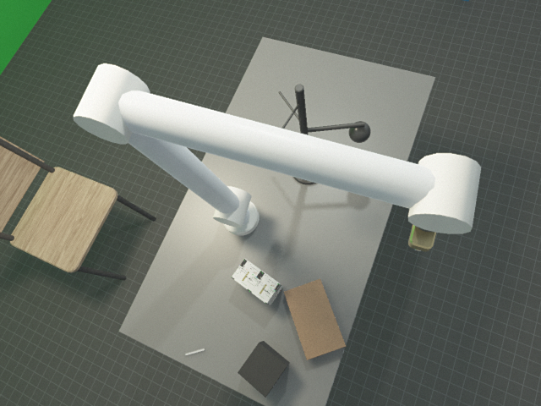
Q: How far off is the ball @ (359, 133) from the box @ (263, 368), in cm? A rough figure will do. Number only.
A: 66
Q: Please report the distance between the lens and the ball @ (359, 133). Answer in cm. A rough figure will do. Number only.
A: 92
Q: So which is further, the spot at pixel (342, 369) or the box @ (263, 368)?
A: spot at pixel (342, 369)
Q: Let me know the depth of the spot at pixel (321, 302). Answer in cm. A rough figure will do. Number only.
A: 101
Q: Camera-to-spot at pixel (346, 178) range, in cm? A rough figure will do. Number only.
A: 53
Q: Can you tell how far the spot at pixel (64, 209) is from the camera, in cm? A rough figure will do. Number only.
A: 177
